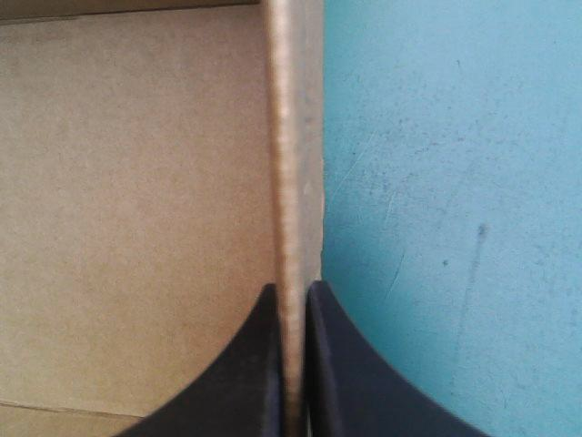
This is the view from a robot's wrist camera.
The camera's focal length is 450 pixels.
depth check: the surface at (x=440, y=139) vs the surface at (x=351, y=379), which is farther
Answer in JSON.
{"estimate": "surface at (x=440, y=139)"}
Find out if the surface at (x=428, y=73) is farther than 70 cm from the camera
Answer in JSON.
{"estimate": false}
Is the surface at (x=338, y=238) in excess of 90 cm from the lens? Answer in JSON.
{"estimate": false}
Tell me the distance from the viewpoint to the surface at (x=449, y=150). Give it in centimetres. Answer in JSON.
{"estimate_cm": 37.7}
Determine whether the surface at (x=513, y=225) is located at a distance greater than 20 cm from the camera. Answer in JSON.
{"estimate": true}
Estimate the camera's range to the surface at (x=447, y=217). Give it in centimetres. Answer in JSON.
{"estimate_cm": 36.4}
